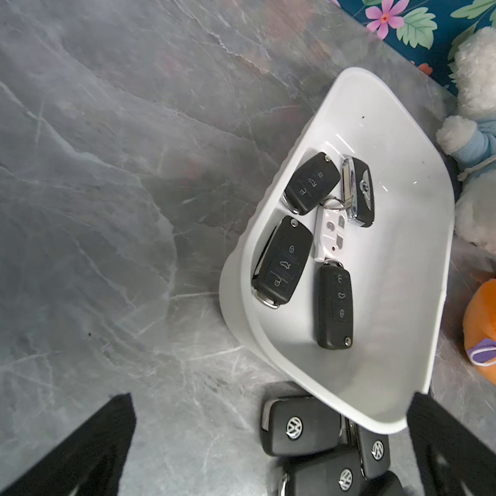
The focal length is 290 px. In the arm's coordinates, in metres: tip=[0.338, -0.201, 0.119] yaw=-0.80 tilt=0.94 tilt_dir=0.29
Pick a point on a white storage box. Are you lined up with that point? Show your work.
White storage box: pixel (403, 263)
Where the gripper would land if it went straight down: (187, 382)
Gap right in the image ≈ 0.183 m
Gap up in the image ≈ 0.090 m
Image right, in the arm's axes = (cos(yaw), sin(yaw)) = (cos(-0.80), sin(-0.80)) = (0.697, -0.717)
Image up, in the arm's axes = (-sin(yaw), cos(yaw)) = (0.717, 0.697)
Move = gap right * image right + gap up * image up = 0.183 * (0.697, -0.717) + 0.090 * (0.717, 0.697) = (0.192, -0.068) m
New position = tip + move = (0.338, -0.201) + (0.192, -0.068) = (0.530, -0.269) m
Length of the move = sqrt(0.192^2 + (-0.068)^2) = 0.204 m
Lined up (within 0.02 m)? 0.204 >= 0.02, so no
